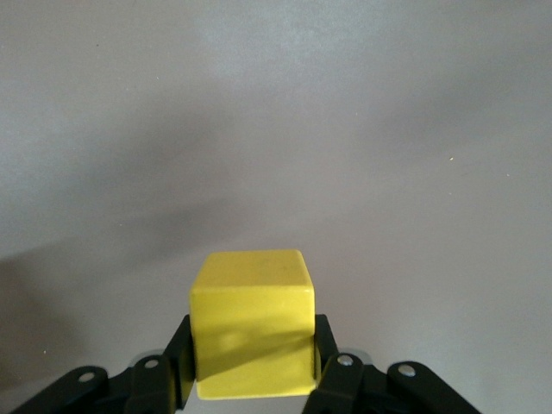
Operator: the yellow block located at (252, 297), width
Robot: Close to 0.050 meters.
